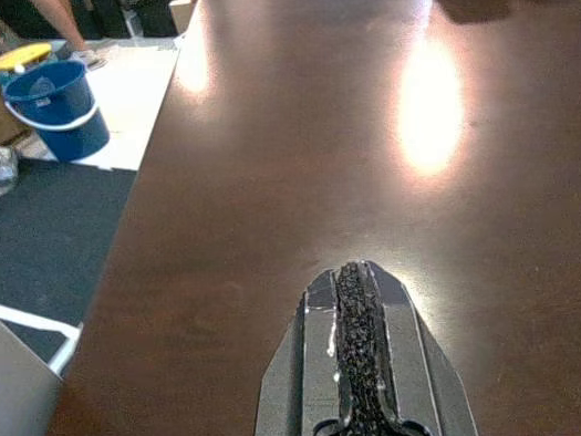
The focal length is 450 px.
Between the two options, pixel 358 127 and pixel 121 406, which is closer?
pixel 121 406

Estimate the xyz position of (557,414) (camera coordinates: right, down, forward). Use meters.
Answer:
(0.087, 0.064, 0.143)

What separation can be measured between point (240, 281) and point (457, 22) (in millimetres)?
302

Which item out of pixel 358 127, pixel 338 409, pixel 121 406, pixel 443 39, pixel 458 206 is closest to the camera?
pixel 338 409

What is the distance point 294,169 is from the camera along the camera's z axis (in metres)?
0.257

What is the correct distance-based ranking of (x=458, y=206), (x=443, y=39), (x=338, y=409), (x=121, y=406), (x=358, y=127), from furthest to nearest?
(x=443, y=39), (x=358, y=127), (x=458, y=206), (x=121, y=406), (x=338, y=409)

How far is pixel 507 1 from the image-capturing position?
1.267ft

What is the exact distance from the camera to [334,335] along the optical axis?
7.8 cm

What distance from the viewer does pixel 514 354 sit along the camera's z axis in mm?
161

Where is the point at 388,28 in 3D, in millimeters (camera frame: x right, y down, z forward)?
(84, -162, 387)

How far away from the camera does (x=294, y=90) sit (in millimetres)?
328

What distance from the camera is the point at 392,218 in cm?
22.0

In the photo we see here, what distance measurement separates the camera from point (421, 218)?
217 millimetres

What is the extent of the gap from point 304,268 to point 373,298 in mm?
120

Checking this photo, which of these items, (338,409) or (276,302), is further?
(276,302)

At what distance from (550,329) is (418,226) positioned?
0.234 ft

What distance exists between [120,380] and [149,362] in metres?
0.013

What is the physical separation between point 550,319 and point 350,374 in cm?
13.3

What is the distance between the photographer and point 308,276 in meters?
0.201

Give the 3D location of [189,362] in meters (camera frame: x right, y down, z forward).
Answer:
(-0.040, 0.058, 0.178)

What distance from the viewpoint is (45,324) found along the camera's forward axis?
1.089 metres

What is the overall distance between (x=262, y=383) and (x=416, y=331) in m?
0.028
